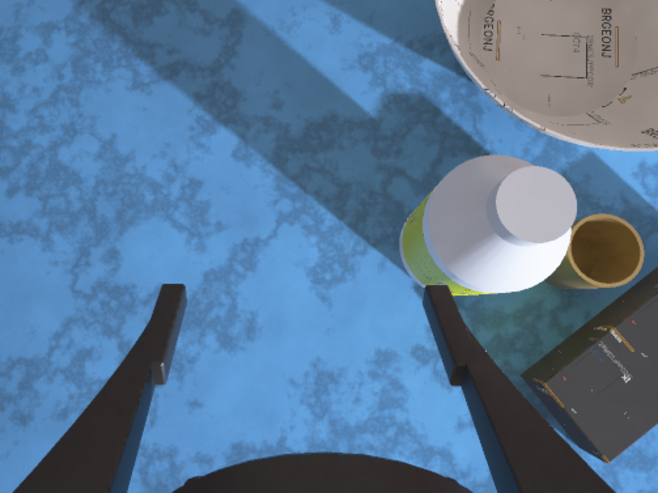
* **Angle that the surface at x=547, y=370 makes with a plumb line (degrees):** 1
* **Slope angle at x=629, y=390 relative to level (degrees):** 0
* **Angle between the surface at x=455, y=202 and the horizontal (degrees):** 57
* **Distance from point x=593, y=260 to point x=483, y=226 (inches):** 6
